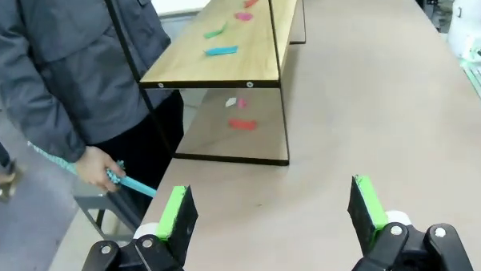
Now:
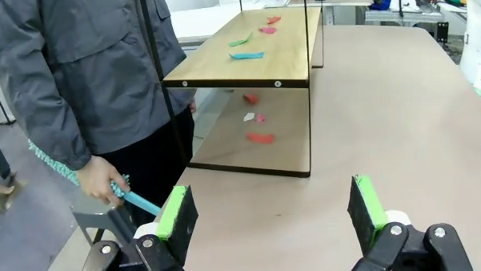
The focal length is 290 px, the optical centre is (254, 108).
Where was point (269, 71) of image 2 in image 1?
[241, 70]
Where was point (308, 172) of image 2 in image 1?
[287, 161]
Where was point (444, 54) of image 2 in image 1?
[431, 26]
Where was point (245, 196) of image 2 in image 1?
[227, 187]
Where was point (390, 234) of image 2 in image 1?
on the gripper
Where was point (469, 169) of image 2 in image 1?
[447, 156]
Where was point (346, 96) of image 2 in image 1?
[327, 76]
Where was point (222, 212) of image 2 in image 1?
[207, 204]
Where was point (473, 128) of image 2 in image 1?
[455, 110]
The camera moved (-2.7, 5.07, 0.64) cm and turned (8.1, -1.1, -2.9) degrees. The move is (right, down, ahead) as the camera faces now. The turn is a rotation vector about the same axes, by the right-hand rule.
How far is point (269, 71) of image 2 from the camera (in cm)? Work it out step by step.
Same point in image 1: (241, 70)
Lens distortion: small
With the camera's turn undone = (241, 70) rotated by (-8.1, 1.1, 2.9) degrees = (248, 111)
Parallax in y = 111 − 71 = 40 px
Pixels from centre = 111 − 108 = 3 px
Depth = (focal length × move down − pixels from centre × move ahead) / parallax = (290 × 5.07 − 3 × 0.64) / 40 = (1470.3 − 1.92) / 40 = 1468.38 / 40 = 36.7 cm
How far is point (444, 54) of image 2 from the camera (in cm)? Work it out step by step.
Same point in image 1: (431, 26)
Lens distortion: too large to triangulate
Depth by eye ≈ 75.0 cm
